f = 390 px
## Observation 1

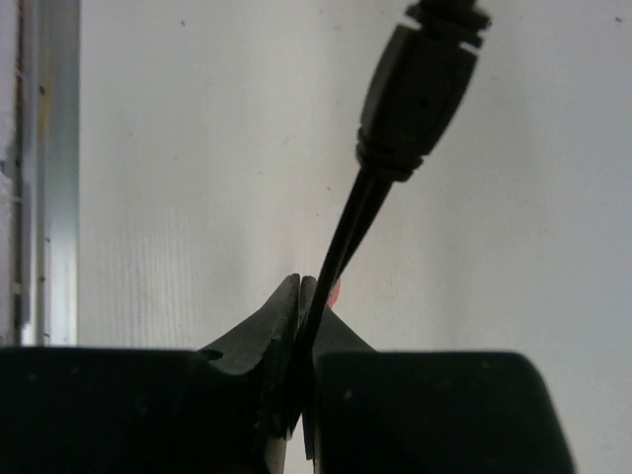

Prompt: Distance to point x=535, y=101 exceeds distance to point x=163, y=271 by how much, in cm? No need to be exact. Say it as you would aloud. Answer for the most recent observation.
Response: seven centimetres

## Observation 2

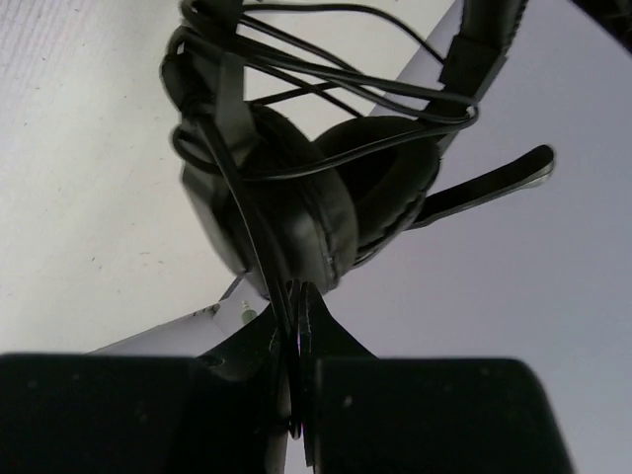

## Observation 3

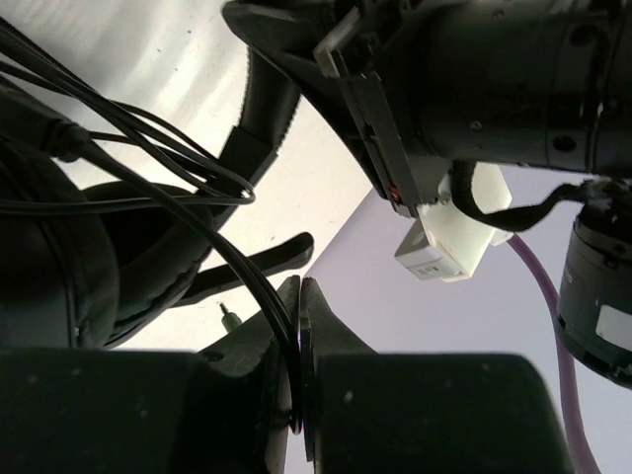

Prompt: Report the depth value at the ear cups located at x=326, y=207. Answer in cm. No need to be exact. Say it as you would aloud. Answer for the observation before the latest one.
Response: fifteen centimetres

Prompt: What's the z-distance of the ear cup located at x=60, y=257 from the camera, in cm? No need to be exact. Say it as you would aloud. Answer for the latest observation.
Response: eleven centimetres

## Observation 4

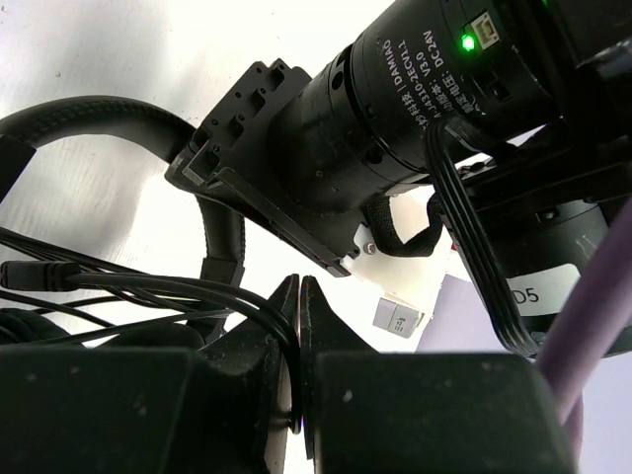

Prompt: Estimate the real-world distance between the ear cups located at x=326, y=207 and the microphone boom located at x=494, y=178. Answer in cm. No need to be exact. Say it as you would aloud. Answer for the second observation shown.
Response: ten centimetres

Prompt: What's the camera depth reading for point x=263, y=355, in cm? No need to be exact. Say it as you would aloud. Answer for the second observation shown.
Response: seven centimetres

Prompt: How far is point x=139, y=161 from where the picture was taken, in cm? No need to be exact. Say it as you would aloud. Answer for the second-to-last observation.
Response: twenty-seven centimetres

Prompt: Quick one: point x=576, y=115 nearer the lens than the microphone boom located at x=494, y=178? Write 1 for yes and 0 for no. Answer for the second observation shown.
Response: 0

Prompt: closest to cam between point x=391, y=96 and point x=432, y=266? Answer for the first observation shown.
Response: point x=391, y=96

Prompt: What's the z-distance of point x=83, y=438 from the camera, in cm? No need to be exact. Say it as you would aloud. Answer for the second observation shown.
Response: three centimetres

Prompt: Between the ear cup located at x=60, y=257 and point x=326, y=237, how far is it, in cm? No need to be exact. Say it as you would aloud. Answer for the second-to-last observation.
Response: fifty-eight centimetres

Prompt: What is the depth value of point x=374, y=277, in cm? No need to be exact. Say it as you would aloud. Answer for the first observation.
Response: thirty-two centimetres

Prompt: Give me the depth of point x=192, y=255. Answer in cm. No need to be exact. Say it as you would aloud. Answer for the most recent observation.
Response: thirty-three centimetres

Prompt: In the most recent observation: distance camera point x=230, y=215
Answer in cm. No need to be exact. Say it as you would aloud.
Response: twenty-four centimetres

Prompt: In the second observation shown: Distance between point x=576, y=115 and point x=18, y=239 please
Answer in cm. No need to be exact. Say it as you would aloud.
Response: seventy centimetres

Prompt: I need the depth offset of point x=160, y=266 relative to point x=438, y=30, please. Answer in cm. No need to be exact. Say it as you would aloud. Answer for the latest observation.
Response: twenty-one centimetres

